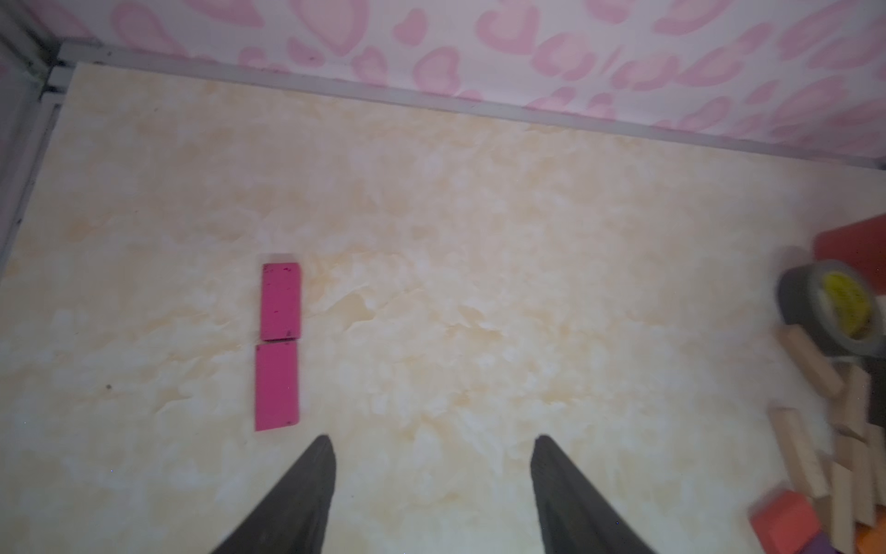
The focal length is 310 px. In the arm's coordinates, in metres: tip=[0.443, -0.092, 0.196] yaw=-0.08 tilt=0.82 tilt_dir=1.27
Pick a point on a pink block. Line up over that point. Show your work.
Pink block: at (275, 354)
Spot straight below the gripper: (386, 410)
Offset right in the picture ≈ -0.091 m
Offset up in the picture ≈ 0.041 m
Picture right, in the arm's axes = (cos(yaw), sin(yaw)) = (cos(-0.08), sin(-0.08)) = (0.997, -0.080)
Picture up, in the arm's axes = (-sin(yaw), cos(yaw)) = (0.080, 0.997)
Move = offset right · picture right + offset up · picture up = -0.091 · (0.997, -0.080) + 0.041 · (0.080, 0.997) = (-0.087, 0.048) m
New position = tip + move = (0.443, -0.092) + (-0.087, 0.048) = (0.356, -0.044) m
Distance to move = √((-0.087)² + 0.048²) = 0.099 m
Lined up already (within 0.02 m)? 0.099 ≥ 0.02, so no
